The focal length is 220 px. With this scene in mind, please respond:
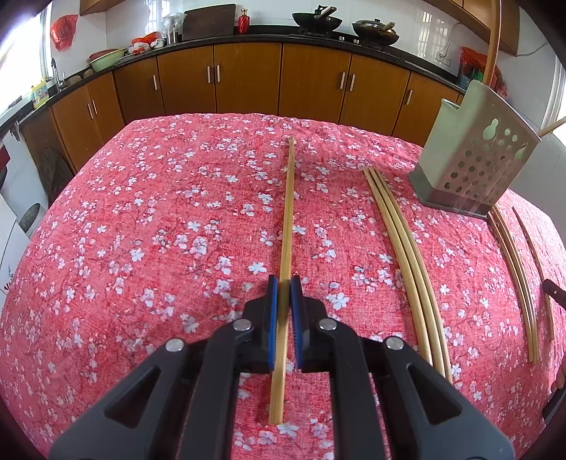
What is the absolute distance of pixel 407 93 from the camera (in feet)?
3.198

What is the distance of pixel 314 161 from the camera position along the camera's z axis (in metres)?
0.219

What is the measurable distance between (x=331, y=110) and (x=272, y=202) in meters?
1.245

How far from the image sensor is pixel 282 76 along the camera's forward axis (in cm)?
100.0

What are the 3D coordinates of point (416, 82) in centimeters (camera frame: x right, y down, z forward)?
(82.0, -90.2, 90.1)

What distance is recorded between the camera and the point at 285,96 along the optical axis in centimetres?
110.1

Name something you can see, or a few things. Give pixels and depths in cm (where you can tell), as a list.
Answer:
- red floral tablecloth (159,230): 15.0 cm
- grey perforated utensil holder (474,159)
- bamboo chopstick (288,212): 16.5 cm

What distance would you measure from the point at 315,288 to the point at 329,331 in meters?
0.058

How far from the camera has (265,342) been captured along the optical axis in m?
0.072

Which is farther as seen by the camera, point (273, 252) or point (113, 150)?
point (113, 150)

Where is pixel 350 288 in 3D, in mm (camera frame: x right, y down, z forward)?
(44, 37, 134)

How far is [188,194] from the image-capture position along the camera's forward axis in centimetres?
17.8

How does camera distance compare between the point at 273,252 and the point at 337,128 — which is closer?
the point at 273,252

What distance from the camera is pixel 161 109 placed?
1131 millimetres

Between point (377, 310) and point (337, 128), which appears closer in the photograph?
point (377, 310)

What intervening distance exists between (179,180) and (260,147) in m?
0.096

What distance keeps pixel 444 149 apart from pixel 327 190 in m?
0.128

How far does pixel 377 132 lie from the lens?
1.233 meters
